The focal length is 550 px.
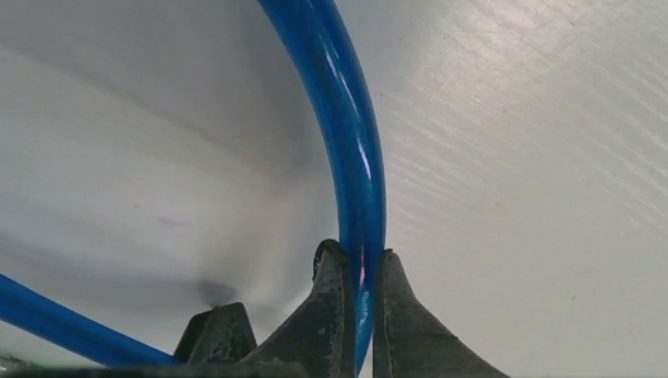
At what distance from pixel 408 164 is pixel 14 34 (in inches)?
3.87

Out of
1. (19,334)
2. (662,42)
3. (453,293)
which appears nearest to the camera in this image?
(662,42)

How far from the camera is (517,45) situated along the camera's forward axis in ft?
0.371

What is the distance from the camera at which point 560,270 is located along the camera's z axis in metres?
0.184

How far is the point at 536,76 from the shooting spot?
0.391 feet

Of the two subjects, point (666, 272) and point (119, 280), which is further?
point (119, 280)

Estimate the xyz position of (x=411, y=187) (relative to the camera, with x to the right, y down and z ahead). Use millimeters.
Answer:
(22, 0, 156)

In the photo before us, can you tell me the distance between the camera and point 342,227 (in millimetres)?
134

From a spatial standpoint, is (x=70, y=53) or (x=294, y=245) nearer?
(x=70, y=53)

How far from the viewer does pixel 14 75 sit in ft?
0.452

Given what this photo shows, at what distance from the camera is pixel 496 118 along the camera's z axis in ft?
0.429

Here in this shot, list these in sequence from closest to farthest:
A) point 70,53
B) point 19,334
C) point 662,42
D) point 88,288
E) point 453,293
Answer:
point 662,42 → point 70,53 → point 453,293 → point 88,288 → point 19,334

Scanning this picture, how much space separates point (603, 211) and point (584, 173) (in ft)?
0.064

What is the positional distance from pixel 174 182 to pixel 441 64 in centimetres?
8.9

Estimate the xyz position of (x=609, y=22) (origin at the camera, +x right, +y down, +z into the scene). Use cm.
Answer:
(5.5, -3.3, 10.6)

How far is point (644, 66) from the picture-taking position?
11.3 cm

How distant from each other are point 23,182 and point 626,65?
0.564 ft

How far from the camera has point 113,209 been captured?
18.3cm

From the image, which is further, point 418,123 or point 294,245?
point 294,245

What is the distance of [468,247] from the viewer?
7.01 inches

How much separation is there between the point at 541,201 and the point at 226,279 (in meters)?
0.123

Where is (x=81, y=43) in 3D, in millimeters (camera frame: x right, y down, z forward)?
(-57, -33, 127)

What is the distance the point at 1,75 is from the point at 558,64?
0.131 meters
